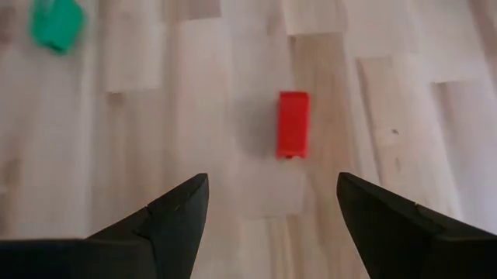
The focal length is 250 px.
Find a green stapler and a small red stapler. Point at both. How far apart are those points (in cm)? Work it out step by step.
Green stapler: at (56, 23), depth ≈ 16.0 cm
Small red stapler: at (292, 125), depth ≈ 14.3 cm
Gap in the image plane ≈ 16.3 cm
Depth gap = 16.0 − 14.3 = 1.7 cm
Total distance = √(gap in the image plane² + depth gap²) = √(16.3² + 1.7²) = 16.4 cm
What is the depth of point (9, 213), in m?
0.149
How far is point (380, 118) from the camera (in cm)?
16.2
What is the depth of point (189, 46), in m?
0.172
